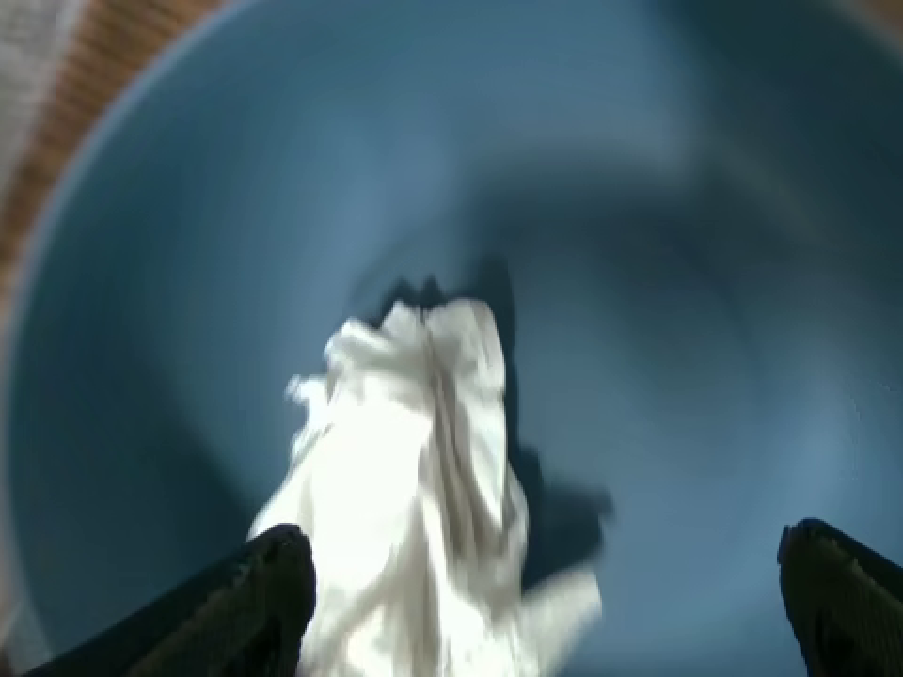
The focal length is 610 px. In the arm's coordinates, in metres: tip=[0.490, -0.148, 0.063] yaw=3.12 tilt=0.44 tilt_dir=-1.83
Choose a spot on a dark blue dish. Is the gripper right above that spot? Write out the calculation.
Dark blue dish: at (678, 172)
Where the gripper would land: (516, 476)
Error right in the image ~ 0.042 m
Error up in the image ~ 0.075 m
Image right, in the arm's axes = (cos(yaw), sin(yaw)) = (cos(3.12), sin(3.12)) = (-1.000, 0.022)
Image up, in the arm's axes = (-sin(yaw), cos(yaw)) = (-0.022, -1.000)
Move = error right * image right + error up * image up = 0.042 * (-1.000, 0.022) + 0.075 * (-0.022, -1.000) = (-0.044, -0.074) m
Goal = tip + move = (0.490, -0.148) + (-0.044, -0.074) = (0.446, -0.222) m
Distance to move = sqrt((-0.044)**2 + (-0.074)**2) = 0.086 m
Lined up (within 0.02 m)? 0.086 >= 0.02, so no
